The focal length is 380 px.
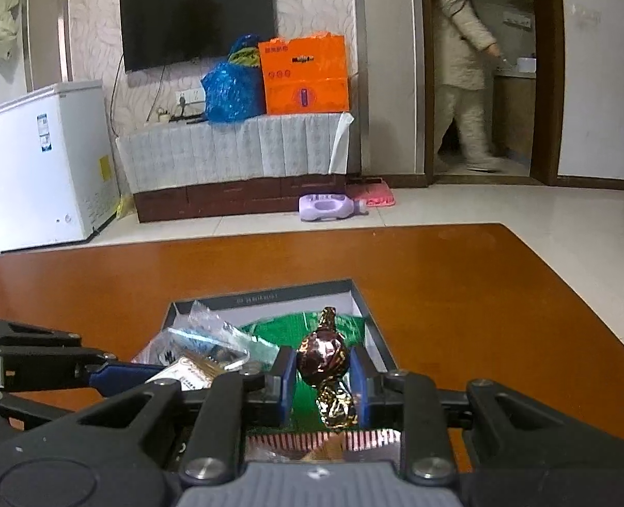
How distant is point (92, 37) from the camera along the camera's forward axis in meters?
1.919

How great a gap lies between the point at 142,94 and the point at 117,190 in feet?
2.057

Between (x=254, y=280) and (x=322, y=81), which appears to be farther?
(x=322, y=81)

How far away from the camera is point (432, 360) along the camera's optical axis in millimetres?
309

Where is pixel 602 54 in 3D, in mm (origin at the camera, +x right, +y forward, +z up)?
(2050, 1880, 1445)

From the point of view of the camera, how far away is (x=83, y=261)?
531 mm

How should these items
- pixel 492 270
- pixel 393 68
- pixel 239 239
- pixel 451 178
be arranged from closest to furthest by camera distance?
pixel 492 270
pixel 239 239
pixel 393 68
pixel 451 178

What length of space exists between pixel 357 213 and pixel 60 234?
1.624 metres

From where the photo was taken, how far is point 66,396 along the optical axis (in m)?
0.277

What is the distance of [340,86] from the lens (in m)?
1.687

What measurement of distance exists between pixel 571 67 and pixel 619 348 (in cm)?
260.8

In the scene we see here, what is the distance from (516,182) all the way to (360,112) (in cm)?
119.7

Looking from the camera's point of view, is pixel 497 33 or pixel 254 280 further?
pixel 497 33

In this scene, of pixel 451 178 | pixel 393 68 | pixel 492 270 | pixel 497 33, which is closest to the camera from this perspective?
pixel 492 270

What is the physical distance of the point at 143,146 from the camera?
1831mm

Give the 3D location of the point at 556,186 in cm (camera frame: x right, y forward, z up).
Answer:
(172.7, 231.9, 49.1)

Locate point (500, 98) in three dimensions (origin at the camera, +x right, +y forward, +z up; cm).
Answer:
(172.3, 304.2, 143.6)

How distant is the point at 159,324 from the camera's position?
37.4 cm

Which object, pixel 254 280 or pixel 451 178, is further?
pixel 451 178

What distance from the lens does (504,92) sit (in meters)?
2.954

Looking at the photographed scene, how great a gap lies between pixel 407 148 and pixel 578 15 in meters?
1.654

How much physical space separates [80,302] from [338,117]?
5.110 feet

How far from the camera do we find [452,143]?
10.977ft
